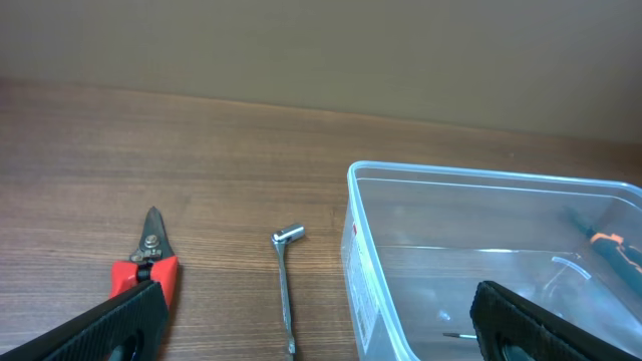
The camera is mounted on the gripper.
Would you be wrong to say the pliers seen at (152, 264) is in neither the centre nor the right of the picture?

No

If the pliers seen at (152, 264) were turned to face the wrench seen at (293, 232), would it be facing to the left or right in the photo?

Right

